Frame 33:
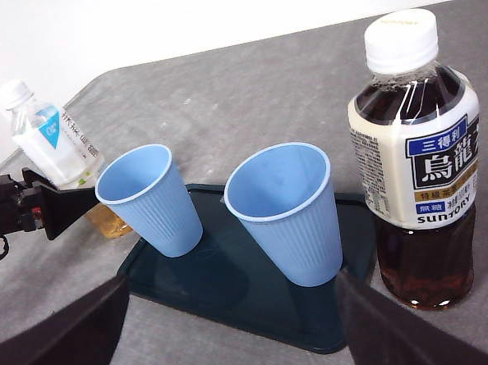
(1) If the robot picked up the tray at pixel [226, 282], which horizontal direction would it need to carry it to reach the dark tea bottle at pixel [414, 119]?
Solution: right
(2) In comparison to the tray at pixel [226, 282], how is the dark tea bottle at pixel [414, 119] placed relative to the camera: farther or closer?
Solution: closer
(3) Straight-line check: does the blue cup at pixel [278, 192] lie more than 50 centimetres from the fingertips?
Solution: no
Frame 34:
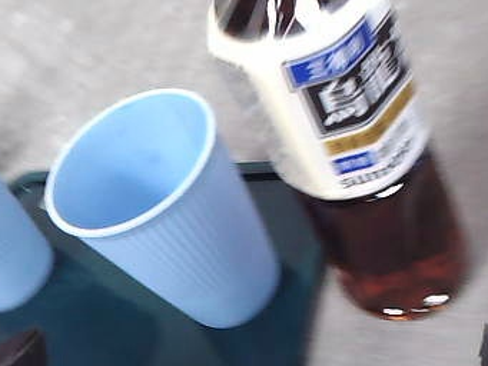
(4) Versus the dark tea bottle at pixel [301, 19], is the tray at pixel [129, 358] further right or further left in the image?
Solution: left
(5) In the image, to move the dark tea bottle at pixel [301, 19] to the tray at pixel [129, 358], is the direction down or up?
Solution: down
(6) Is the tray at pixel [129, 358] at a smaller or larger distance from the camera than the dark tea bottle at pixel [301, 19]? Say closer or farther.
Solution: farther
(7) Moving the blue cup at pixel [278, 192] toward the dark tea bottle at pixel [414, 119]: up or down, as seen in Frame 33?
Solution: up
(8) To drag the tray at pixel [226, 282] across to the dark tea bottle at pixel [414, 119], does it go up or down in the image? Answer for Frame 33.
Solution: up
